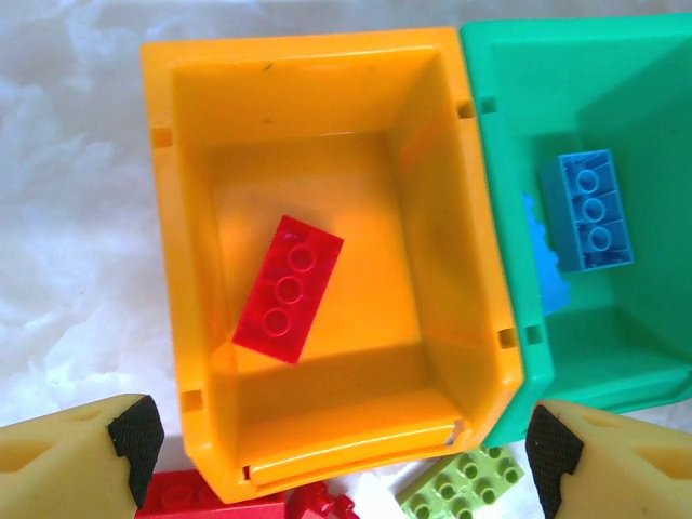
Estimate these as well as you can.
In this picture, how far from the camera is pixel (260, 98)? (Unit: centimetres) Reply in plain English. The camera is 18.0 cm from pixel (260, 98).
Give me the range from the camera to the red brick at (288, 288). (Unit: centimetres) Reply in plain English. 20.0 cm, roughly.
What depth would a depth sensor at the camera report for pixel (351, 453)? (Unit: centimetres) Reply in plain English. 18.0 cm from the camera.
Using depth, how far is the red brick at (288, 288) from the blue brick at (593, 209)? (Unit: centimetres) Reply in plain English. About 16.8 cm, straight-line.
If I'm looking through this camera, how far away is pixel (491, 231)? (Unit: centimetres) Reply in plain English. 15.9 cm or so.
